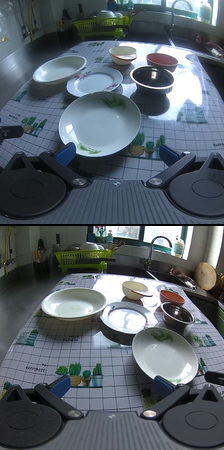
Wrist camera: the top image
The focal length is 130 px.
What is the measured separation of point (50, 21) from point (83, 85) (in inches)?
44.38

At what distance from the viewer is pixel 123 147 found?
0.217 m

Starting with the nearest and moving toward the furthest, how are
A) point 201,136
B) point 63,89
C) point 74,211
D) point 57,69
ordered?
point 74,211 < point 201,136 < point 63,89 < point 57,69

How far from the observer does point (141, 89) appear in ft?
1.128

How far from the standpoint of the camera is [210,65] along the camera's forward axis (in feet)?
2.092

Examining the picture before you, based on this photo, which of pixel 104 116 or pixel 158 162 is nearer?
pixel 158 162

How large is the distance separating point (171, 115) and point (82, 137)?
0.215 m

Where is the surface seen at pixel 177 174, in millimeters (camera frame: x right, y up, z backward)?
(38, -36, -61)

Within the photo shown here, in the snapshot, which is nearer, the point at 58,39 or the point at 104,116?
the point at 104,116

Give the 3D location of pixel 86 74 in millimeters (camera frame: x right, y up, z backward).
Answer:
(-93, 134, -442)

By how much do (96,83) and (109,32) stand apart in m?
0.730

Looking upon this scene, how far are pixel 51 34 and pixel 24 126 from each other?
1.171 metres

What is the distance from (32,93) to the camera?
416 mm

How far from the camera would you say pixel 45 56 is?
0.790 m

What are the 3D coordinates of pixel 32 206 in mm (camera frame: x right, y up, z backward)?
(-33, -38, -34)

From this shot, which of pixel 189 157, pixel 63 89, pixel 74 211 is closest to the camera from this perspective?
pixel 74 211

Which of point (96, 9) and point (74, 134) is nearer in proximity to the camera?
point (74, 134)

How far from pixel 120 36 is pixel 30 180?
43.48 inches

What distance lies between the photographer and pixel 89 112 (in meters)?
0.315

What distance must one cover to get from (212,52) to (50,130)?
1.159m

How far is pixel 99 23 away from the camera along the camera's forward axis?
0.865 m

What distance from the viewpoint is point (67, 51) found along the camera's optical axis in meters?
0.676

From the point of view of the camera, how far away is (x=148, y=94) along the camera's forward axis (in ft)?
1.121
